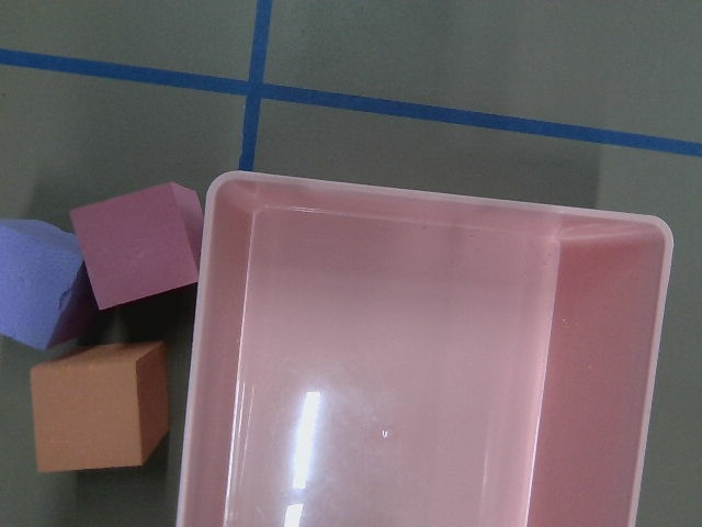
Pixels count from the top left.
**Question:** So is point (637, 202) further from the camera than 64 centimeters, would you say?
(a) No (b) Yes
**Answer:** a

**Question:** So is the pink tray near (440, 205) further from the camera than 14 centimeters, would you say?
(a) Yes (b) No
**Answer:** a

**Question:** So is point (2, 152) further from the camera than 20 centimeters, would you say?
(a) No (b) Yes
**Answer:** b

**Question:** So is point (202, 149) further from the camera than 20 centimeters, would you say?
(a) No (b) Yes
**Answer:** b

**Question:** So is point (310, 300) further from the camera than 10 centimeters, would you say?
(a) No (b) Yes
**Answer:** b

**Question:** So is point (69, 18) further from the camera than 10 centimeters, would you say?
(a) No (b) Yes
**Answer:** b

